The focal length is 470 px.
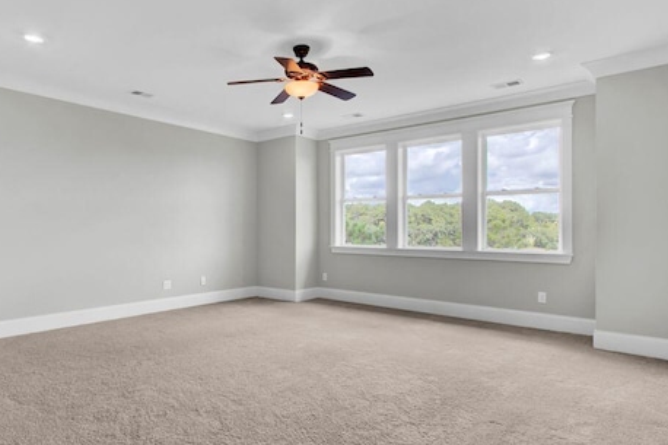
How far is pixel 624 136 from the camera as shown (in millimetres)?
4492

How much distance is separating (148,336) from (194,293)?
1.81 m

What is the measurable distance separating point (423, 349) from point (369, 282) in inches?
97.4

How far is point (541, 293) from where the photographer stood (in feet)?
18.0

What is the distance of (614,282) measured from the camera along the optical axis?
454 cm

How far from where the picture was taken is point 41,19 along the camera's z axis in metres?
3.17

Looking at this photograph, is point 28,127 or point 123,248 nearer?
point 28,127

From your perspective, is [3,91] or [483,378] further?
[3,91]

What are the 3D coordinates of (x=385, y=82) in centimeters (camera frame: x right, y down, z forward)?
(52, -146, 494)

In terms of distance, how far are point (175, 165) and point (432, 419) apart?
15.3ft

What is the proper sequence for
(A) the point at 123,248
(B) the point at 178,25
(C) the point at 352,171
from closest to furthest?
(B) the point at 178,25
(A) the point at 123,248
(C) the point at 352,171

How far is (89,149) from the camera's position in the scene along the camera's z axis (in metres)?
5.09

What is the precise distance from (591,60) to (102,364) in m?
4.99

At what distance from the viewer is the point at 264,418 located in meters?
2.71

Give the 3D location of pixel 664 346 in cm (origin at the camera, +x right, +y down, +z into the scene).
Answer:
(278, 105, 432)

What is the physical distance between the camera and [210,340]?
4458 mm

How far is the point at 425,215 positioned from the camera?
646 centimetres

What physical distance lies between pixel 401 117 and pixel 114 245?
4.08m

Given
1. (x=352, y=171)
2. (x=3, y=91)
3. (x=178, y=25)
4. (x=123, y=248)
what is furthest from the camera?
(x=352, y=171)

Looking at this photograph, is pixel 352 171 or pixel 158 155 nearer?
pixel 158 155

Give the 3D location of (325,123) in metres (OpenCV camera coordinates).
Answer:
(-0.14, -1.44, 6.80)

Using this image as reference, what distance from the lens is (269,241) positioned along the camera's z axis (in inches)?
284

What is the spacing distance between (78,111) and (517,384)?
16.6 feet
